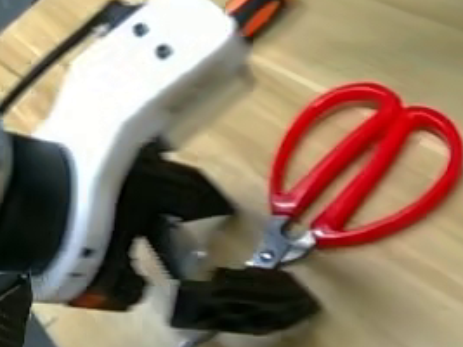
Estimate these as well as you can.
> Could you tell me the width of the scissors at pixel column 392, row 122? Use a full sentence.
The scissors at pixel column 392, row 122 are roughly 4 inches across.
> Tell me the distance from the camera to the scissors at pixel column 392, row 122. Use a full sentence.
Looking through the camera, the scissors at pixel column 392, row 122 are about 13 inches away.
